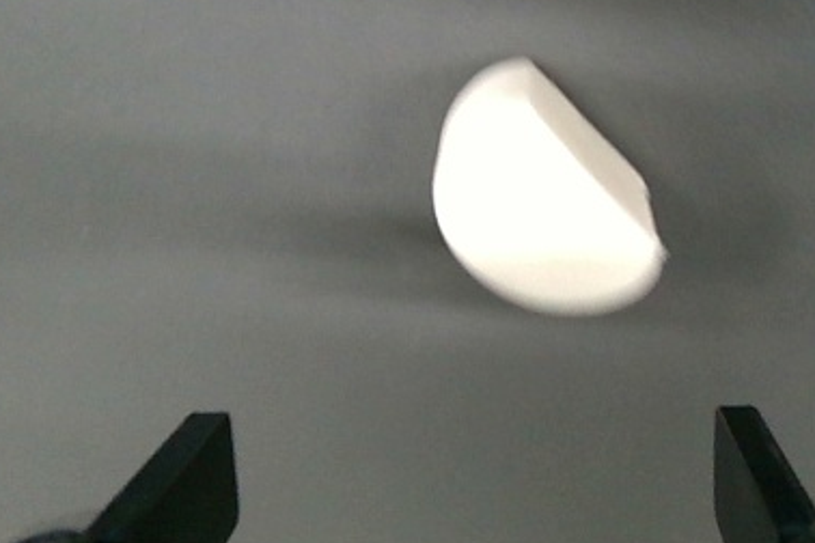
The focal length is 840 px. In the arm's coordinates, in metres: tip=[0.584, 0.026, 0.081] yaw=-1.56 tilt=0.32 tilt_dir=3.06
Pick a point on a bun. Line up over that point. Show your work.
Bun: pixel (546, 195)
Going straight down, the gripper lands at: (503, 242)
Gap right in the picture: about 0.012 m
Gap up in the picture: about 0.032 m
Picture right, in the arm's axes = (cos(yaw), sin(yaw)) = (cos(-1.56), sin(-1.56)) = (0.011, -1.000)
Picture up, in the arm's axes = (-sin(yaw), cos(yaw)) = (1.000, 0.011)
Move = gap right * picture right + gap up * picture up = 0.012 * (0.011, -1.000) + 0.032 * (1.000, 0.011) = (0.032, -0.012) m
New position = tip + move = (0.584, 0.026) + (0.032, -0.012) = (0.616, 0.014) m
Distance to move = sqrt(0.032^2 + (-0.012)^2) = 0.034 m
Lined up already (within 0.02 m)? 0.034 >= 0.02, so no
